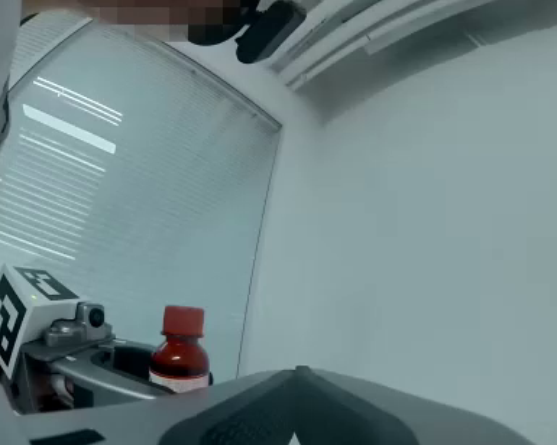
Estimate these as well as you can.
Does the bottle @ x=181, y=350 sit beyond the 8cm mark from the camera?
Answer:
yep
depth of pixel x=391, y=150 relative to pixel x=104, y=351, how much more
(Unit: cm)
Answer:
78.1
Which is closer to where the photo was taken from, pixel x=279, y=311 or pixel x=255, y=98?
Answer:
pixel x=279, y=311
